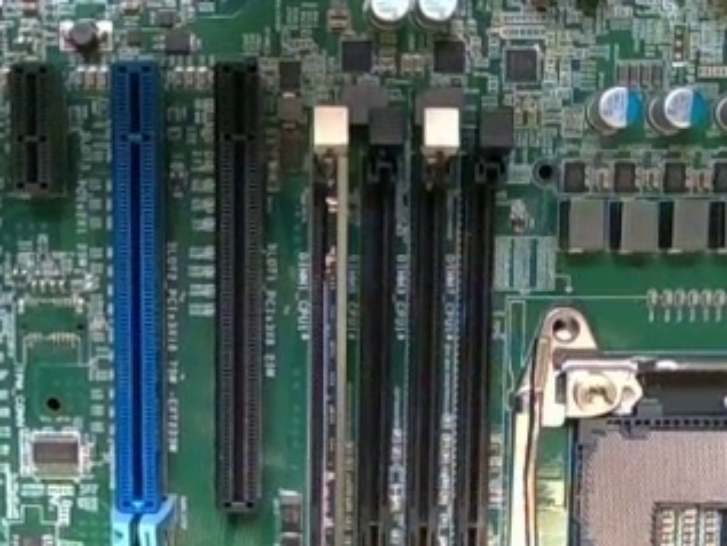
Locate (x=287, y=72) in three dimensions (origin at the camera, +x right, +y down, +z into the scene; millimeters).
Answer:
(-16, -41, 186)

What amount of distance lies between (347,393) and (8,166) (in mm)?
85

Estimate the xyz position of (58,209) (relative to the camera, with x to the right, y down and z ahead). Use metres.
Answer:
(-0.064, -0.013, 0.184)

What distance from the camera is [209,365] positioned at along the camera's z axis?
18.8 centimetres

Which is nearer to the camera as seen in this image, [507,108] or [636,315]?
[507,108]

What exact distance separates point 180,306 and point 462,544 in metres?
0.078

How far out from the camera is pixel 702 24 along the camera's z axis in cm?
19.3

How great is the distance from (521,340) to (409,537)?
0.048 m

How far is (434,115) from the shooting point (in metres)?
0.171

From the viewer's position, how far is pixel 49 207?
0.184 m

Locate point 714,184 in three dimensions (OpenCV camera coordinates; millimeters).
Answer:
(72, -18, 194)

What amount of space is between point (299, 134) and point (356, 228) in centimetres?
2.3

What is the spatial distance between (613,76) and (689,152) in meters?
0.022

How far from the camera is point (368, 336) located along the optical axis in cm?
18.9

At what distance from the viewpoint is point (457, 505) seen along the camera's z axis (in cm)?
19.2

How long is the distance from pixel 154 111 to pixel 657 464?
127 millimetres

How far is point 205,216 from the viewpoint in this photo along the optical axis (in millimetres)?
187

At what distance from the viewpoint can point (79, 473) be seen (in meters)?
0.187

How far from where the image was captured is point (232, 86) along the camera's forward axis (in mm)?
178
